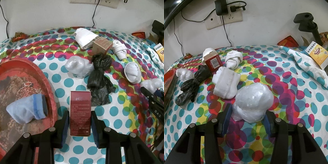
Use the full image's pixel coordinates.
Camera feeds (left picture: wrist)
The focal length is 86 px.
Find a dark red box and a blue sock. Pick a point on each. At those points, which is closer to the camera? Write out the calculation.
Dark red box: pixel (80, 112), depth ≈ 10.8 cm
Blue sock: pixel (26, 110), depth ≈ 14.1 cm
Compare the depths: 10.8 < 14.1
Closer: dark red box
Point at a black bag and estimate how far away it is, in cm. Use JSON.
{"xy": [99, 80], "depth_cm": 18.1}
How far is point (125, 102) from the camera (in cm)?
20.0
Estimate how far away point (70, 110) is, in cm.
10.8
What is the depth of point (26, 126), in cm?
16.7
